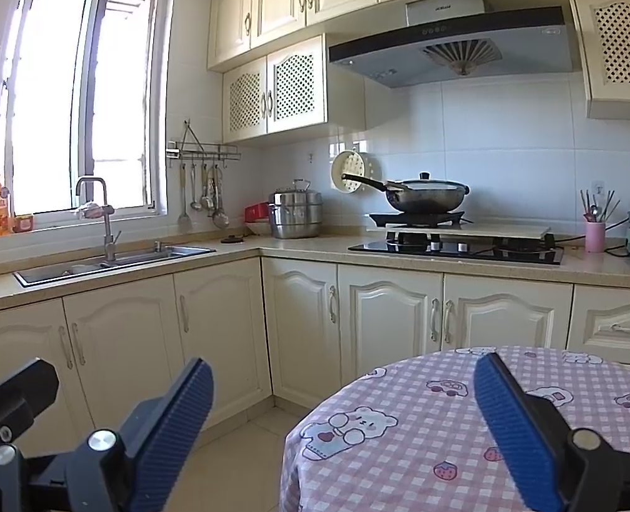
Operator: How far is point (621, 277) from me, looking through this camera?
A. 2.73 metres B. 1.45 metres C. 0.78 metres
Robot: C.
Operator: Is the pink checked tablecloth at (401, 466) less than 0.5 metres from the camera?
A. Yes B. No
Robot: A.
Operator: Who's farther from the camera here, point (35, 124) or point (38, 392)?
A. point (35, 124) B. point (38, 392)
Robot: A.
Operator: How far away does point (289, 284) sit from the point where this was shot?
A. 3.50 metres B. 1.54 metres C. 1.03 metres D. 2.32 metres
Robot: B.
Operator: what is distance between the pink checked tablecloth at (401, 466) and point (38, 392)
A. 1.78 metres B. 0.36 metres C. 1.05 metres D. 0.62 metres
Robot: B.
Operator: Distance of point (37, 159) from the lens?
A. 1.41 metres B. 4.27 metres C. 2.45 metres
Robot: A.
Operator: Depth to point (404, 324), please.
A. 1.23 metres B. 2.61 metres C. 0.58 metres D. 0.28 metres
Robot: A.
